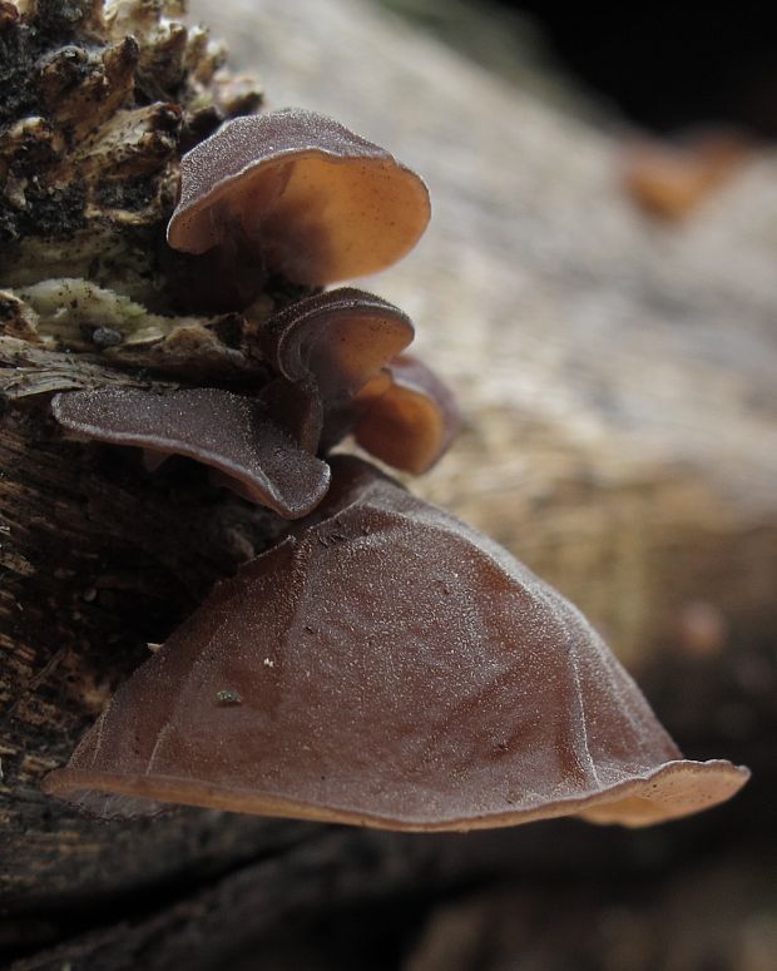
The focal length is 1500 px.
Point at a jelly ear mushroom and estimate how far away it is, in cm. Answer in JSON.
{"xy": [390, 692], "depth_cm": 11.4}
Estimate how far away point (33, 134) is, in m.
0.124
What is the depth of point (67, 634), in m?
0.126
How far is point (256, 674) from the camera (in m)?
0.114
